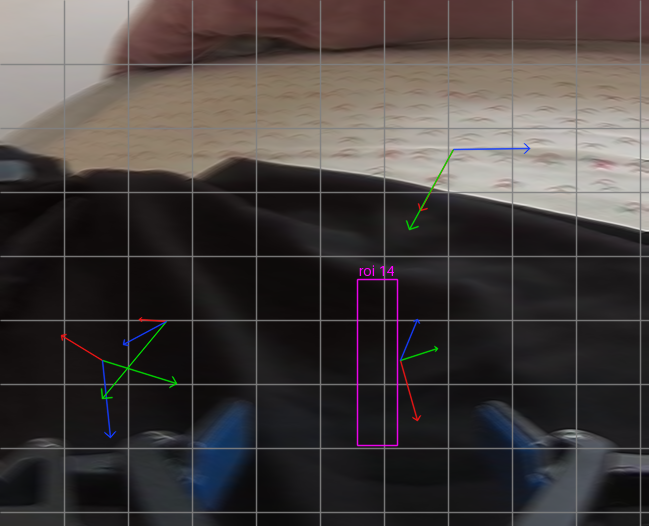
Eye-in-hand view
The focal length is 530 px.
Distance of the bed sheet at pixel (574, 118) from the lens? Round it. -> 15 inches
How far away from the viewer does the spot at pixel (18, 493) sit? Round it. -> 3 inches
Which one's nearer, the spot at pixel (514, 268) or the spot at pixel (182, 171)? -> the spot at pixel (514, 268)
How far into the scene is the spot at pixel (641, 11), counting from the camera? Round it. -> 19 inches
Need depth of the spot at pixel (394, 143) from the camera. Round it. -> 16 inches
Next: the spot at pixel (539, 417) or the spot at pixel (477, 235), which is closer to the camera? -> the spot at pixel (539, 417)
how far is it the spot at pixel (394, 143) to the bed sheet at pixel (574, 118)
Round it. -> 6 inches
